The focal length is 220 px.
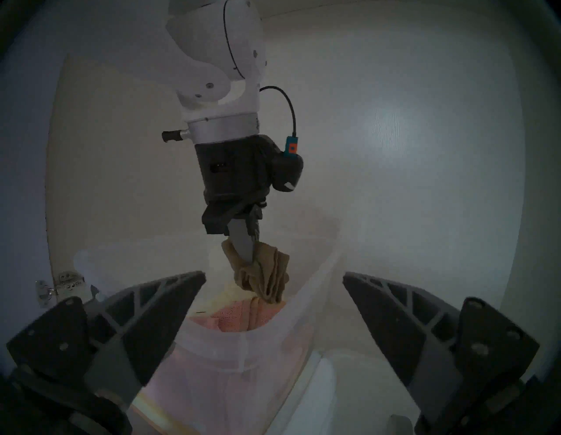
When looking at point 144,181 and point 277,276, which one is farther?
point 144,181

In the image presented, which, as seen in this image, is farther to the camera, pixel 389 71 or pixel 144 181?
pixel 144 181

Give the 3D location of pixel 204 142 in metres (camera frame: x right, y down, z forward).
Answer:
(-0.071, -0.071, 0.202)

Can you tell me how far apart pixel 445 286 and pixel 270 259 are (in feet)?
1.71

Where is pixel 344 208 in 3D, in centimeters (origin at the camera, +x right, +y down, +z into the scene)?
(19.3, -1.8, 60.3)

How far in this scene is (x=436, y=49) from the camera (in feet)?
1.49

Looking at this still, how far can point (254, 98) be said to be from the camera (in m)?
0.20

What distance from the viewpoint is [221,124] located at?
0.19 meters

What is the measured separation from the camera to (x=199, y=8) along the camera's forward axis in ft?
0.42

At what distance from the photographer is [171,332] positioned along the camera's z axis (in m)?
0.08

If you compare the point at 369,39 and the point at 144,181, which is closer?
the point at 369,39

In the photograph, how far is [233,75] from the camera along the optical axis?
0.576ft

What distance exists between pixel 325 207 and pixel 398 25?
57.3cm

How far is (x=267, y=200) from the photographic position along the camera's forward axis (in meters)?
0.71

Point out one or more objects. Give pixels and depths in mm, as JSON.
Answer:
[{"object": "socks", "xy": [263, 273], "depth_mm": 281}]

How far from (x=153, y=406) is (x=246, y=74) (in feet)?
1.35

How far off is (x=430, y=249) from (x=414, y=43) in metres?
0.56

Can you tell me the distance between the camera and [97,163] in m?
0.80
